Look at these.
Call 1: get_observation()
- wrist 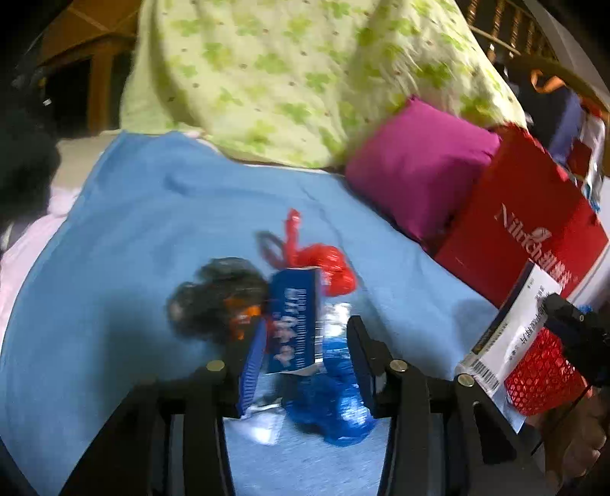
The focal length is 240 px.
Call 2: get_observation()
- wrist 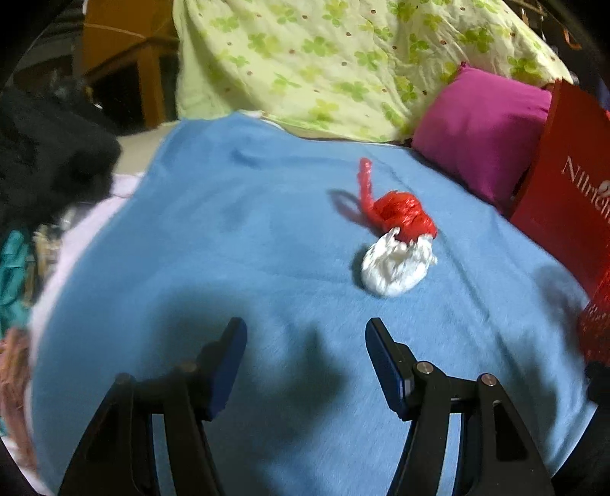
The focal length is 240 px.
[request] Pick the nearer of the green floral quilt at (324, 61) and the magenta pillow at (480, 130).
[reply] The magenta pillow is the nearer one.
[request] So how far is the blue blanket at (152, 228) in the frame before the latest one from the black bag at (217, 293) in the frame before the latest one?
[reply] Just about 8.4 inches.
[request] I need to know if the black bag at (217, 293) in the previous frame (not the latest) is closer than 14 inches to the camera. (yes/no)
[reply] yes
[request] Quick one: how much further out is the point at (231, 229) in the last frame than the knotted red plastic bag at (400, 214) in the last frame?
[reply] by 1.5 inches
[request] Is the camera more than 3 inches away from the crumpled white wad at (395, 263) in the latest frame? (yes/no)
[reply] yes
